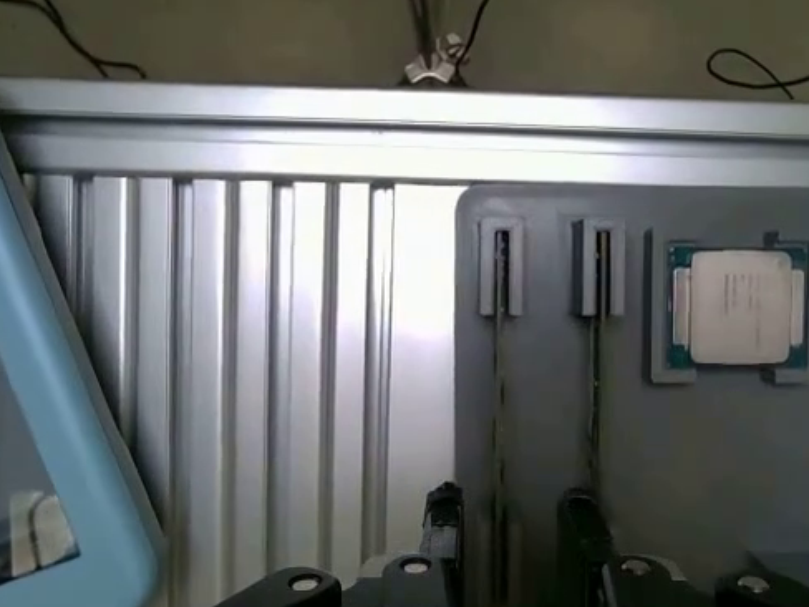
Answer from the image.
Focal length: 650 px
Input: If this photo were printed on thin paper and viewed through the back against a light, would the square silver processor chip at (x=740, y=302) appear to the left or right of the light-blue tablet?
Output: left
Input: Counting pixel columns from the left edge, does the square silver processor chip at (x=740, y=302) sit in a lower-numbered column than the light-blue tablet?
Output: no
